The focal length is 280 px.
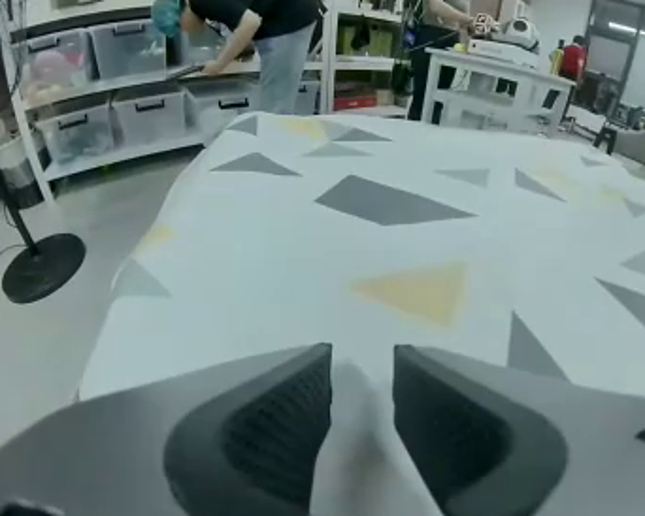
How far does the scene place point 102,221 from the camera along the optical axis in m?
1.263

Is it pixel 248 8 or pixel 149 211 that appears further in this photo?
pixel 149 211

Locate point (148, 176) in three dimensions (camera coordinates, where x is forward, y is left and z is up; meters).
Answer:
(1.602, 1.093, 0.472)

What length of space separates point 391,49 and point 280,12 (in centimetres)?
180.8

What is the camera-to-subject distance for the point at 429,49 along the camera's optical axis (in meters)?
1.121

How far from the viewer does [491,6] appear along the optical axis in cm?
279.6

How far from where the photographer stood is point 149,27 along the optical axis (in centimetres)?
108.8

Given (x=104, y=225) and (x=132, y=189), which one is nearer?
(x=104, y=225)

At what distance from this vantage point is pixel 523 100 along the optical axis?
89.1 centimetres

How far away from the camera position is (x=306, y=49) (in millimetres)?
1064

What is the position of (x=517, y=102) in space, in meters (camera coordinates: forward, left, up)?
(0.908, -0.815, 0.638)

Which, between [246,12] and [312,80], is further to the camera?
[312,80]

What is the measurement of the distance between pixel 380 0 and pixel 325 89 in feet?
4.569

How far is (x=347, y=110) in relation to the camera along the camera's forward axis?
228.4 cm

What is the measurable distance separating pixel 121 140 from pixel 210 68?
85.5 centimetres

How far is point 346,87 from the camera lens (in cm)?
244.2

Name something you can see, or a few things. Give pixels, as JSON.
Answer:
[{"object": "tablecloth", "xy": [412, 223]}]

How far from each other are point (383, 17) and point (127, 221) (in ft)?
7.622
